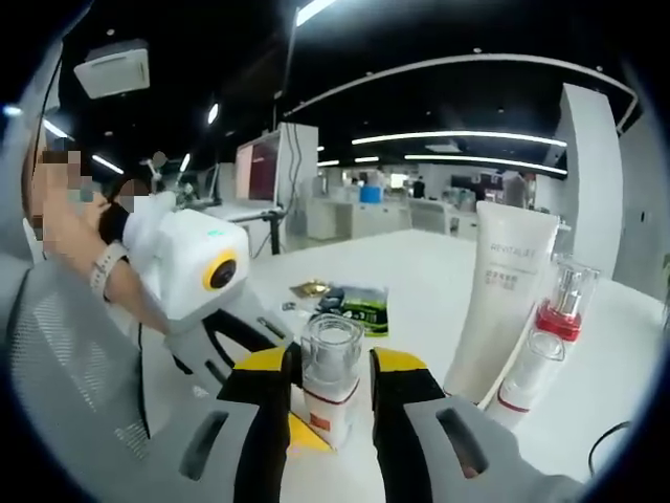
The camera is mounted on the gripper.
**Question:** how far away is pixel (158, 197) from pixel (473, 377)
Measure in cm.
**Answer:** Approximately 25.7 cm.

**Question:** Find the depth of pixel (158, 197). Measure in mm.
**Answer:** The depth is 108 mm.

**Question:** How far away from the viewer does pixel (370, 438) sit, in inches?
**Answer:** 5.4 in or so.

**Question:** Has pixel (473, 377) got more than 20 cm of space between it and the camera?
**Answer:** No.

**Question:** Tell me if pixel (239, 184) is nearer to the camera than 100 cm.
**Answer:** Yes.

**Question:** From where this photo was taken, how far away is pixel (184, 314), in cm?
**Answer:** It's roughly 10.9 cm from the lens.

